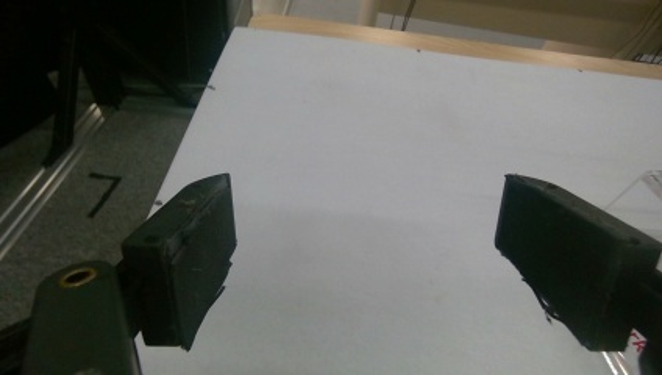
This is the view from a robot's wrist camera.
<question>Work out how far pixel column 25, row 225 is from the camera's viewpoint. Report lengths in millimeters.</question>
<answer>About 923mm</answer>
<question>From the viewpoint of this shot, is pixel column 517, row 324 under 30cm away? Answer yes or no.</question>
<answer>Yes</answer>
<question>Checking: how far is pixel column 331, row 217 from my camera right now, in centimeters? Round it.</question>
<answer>About 20cm</answer>
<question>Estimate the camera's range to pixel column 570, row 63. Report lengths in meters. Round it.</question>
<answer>About 0.47m</answer>
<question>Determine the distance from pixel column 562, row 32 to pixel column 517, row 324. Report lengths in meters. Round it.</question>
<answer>About 1.74m</answer>
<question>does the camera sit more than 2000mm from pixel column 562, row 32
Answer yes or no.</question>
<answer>No</answer>
